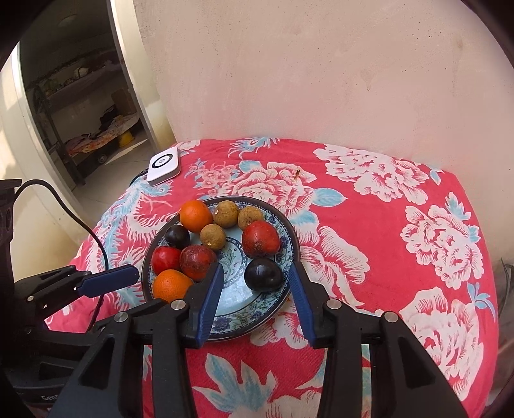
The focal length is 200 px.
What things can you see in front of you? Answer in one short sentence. I can see a patterned bowl of orange, red, brown and dark round fruit, a small white device, a floral cloth and my black gripper.
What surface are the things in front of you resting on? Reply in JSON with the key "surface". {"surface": "a table covered with a red floral cloth"}
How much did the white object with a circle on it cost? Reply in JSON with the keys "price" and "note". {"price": null, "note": "I can't tell its price from the photo."}
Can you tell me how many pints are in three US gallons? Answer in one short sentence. Three US gallons contain 24 US pints.
distance camera the dark plum at pixel column 263, row 274
Reply in plain English. Roughly 13.5 centimeters from the viewpoint.
How wide is the dark plum at pixel column 263, row 274 from the gripper's point of view? Reply in plain English. Close to 2.8 centimeters.
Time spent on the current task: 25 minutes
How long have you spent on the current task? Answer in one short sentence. I have spent 25 minutes on the current task.
